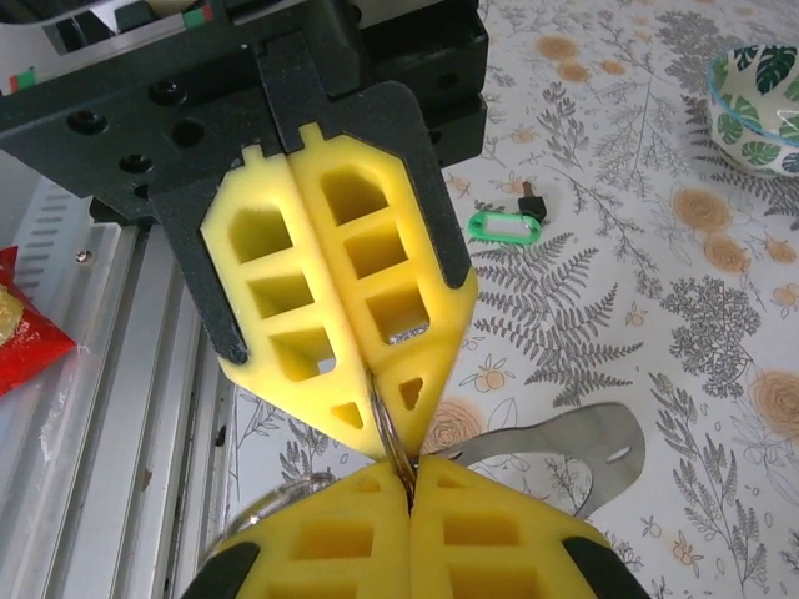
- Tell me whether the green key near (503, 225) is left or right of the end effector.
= right
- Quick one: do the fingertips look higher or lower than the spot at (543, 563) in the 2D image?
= higher
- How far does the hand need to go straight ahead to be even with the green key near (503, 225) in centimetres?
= 25.0
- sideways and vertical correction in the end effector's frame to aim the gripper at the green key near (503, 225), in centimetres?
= 6.9 to the right; 2.2 down
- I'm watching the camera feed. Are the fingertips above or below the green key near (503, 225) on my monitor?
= below
